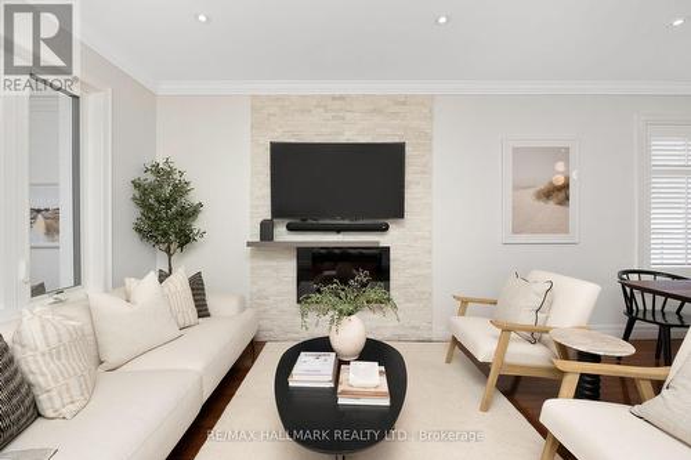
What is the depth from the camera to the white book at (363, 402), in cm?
163.4
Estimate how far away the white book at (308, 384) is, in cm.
179.0
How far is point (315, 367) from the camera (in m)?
1.891
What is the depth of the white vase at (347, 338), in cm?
208.8
